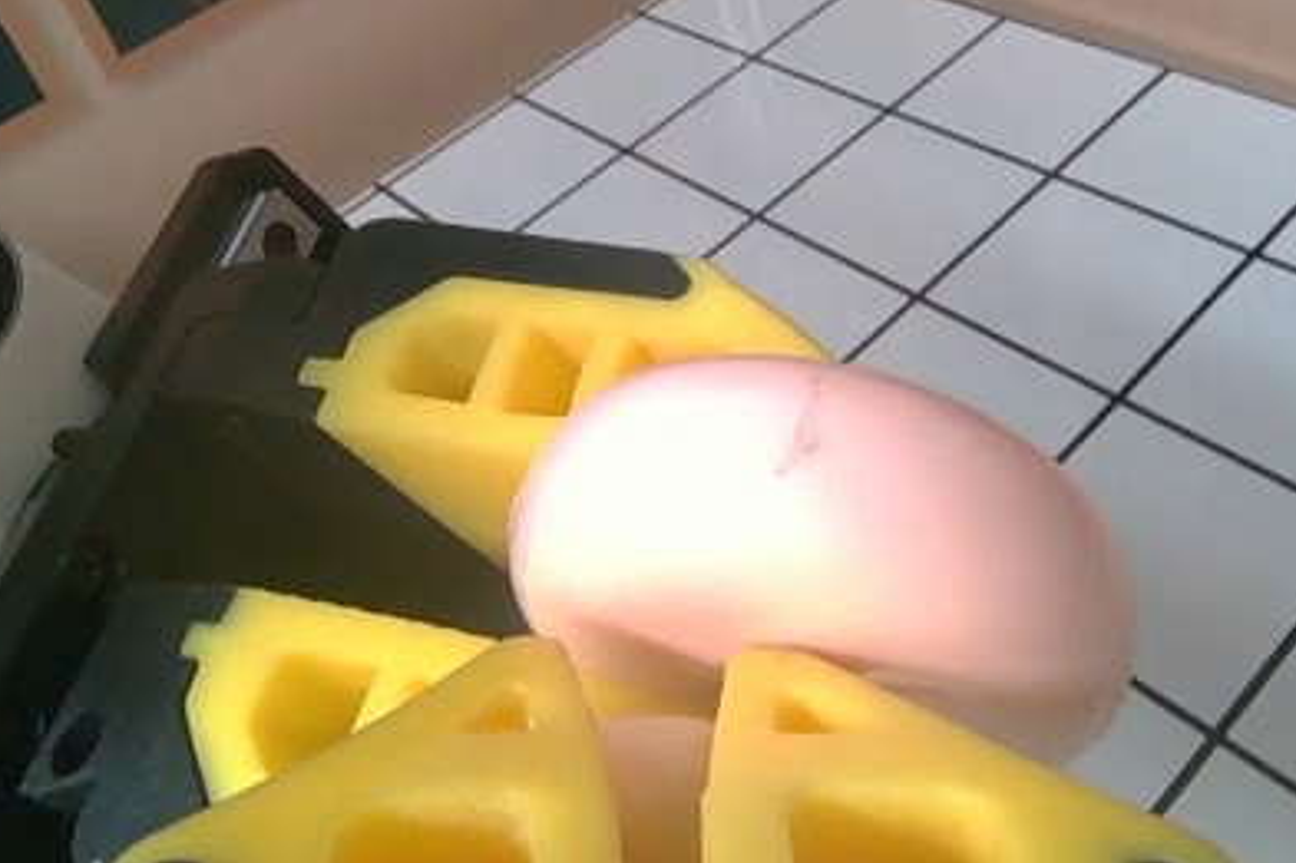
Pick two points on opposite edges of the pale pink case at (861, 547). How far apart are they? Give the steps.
True span ≈ 4.7 cm
Edge pixels: (521, 485), (1132, 597)
Span in the image = √((1132 - 521)² + (597 - 485)²) = 621 px
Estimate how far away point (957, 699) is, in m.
0.087
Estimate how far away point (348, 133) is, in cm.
78.9
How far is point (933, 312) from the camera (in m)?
0.567
